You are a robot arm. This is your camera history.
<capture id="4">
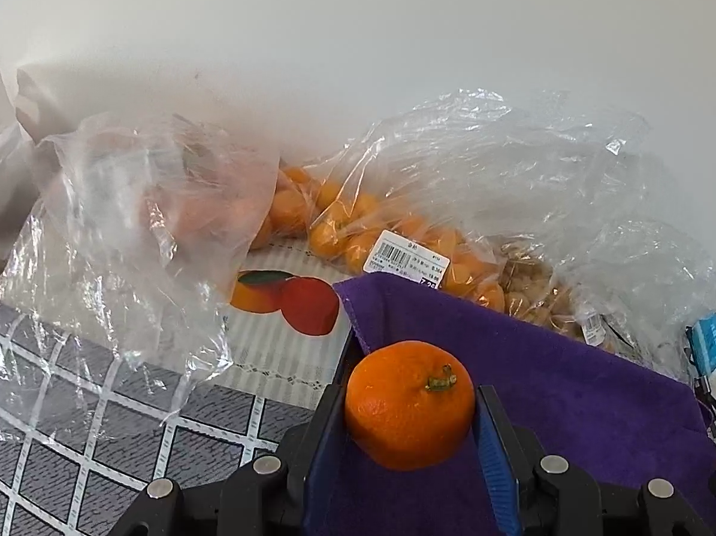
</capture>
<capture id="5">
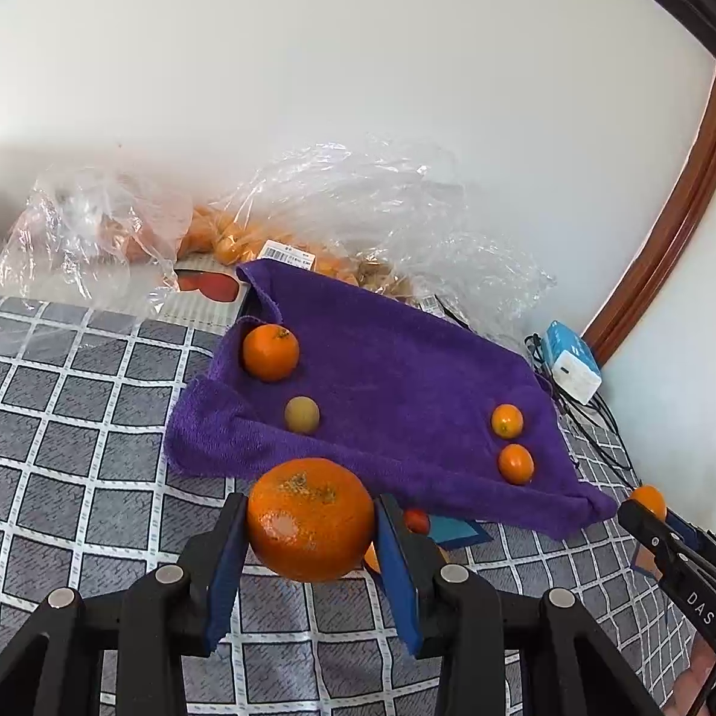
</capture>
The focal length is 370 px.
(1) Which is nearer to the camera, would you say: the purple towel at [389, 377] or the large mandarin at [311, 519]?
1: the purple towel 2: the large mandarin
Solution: 2: the large mandarin
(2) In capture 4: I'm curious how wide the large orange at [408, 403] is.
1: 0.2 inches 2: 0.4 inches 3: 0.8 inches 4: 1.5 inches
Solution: 4: 1.5 inches
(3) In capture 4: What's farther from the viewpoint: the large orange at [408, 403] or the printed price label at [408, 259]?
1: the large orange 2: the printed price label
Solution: 2: the printed price label
